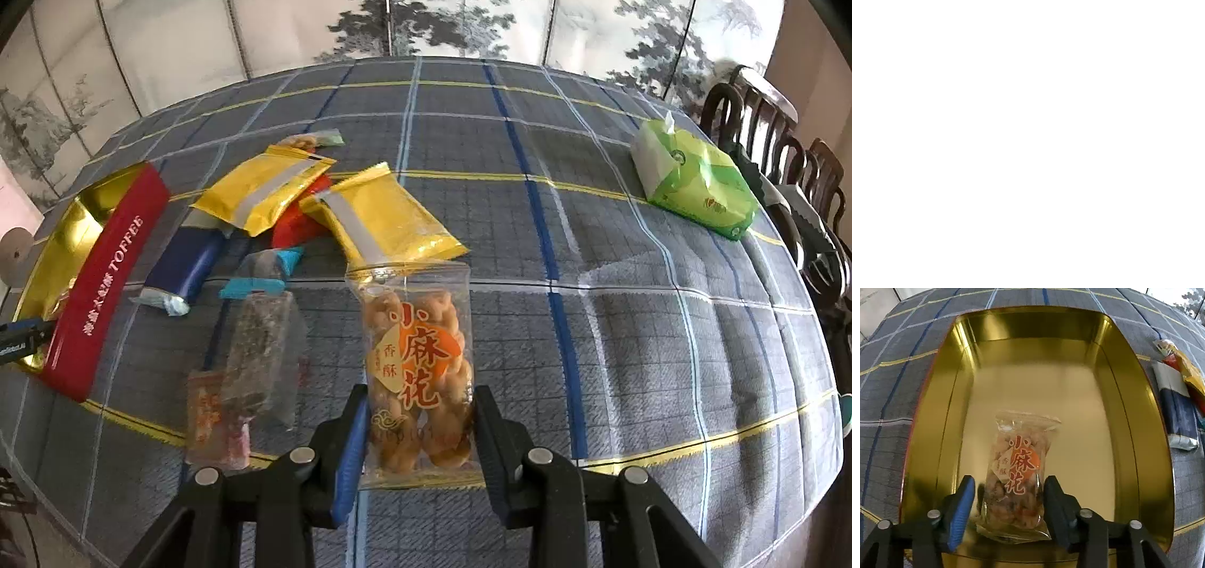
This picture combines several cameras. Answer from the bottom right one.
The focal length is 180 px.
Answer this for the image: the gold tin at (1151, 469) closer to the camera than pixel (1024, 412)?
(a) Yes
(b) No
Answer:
a
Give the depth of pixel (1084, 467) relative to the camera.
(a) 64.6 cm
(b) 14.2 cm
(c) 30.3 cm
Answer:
b
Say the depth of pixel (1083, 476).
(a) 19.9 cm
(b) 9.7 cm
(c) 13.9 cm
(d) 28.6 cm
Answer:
c
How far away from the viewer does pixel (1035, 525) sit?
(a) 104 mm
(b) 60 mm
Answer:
a
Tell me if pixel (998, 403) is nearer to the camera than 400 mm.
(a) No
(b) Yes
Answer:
b
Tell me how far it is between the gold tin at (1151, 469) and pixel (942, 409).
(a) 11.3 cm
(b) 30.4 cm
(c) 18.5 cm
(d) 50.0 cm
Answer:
c
